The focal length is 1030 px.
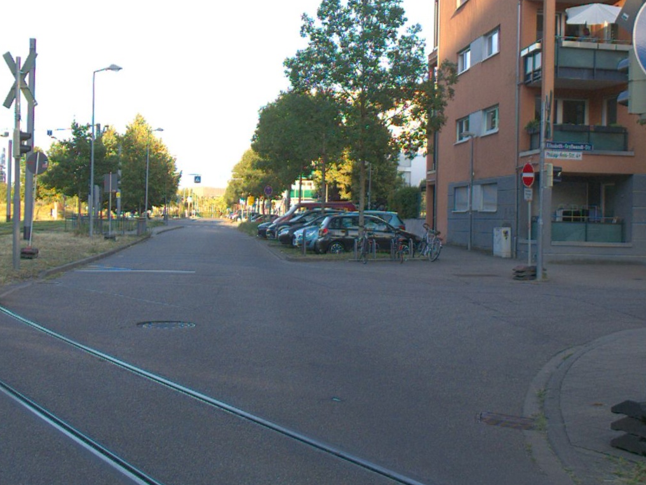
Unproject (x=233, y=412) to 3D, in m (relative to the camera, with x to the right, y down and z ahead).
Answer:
(-0.69, 1.24, 7.88)

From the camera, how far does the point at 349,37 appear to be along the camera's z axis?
34697 mm

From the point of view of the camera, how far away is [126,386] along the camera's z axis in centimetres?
881

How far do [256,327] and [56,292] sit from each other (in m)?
5.52

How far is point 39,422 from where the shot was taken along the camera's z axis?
7.19 metres

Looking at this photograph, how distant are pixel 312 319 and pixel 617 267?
1832 cm

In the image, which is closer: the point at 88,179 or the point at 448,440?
the point at 448,440

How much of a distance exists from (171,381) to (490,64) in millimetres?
32543

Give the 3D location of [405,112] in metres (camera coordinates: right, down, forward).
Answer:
(2.70, -4.07, 33.74)

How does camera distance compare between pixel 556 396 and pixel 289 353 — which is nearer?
pixel 556 396

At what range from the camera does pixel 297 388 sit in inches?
359

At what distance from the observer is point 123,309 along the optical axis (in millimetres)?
15020

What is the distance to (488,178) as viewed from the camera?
3986 centimetres

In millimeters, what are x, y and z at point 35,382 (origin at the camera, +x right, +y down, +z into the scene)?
(-2477, 1153, 8720)

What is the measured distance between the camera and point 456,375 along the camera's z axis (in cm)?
1035

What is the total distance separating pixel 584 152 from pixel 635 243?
331 cm

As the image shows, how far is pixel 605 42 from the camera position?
35.9 m

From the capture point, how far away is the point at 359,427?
7.47 meters

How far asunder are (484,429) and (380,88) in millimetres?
25952

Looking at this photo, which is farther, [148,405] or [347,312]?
[347,312]

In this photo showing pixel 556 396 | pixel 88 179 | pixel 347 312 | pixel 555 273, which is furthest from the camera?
pixel 88 179

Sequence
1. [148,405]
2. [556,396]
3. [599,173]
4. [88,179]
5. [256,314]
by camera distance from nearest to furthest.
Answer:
[148,405], [556,396], [256,314], [599,173], [88,179]

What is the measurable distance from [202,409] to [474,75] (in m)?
35.8
